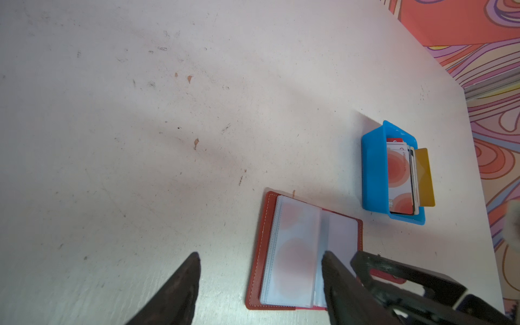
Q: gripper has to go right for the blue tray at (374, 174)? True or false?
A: true
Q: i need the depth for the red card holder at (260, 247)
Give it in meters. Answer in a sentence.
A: Seen from the camera, the red card holder at (260, 247) lies at a depth of 0.183 metres.
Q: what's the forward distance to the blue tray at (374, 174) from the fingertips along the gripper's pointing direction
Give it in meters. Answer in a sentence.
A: The blue tray at (374, 174) lies ahead of the gripper tips, along the gripper axis, by 0.161 metres.
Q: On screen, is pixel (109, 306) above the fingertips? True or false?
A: False.
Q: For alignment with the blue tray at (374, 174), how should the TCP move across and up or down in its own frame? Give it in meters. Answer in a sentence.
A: It's 0.163 metres right and 0.047 metres down in the gripper's frame.
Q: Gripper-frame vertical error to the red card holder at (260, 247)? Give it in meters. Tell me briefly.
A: Shift 0.068 metres down.
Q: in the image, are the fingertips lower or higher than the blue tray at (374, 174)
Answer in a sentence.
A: The fingertips are lower in the image.
